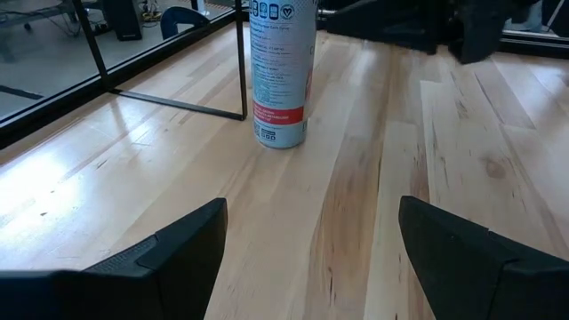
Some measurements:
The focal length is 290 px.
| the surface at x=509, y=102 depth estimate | 39.5cm. |
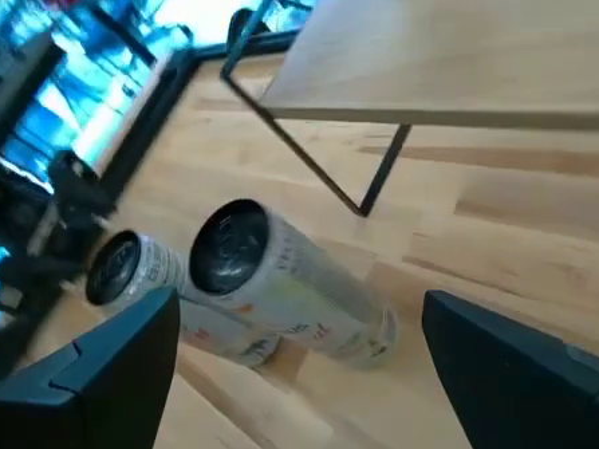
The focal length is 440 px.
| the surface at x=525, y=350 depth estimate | 7.5cm. |
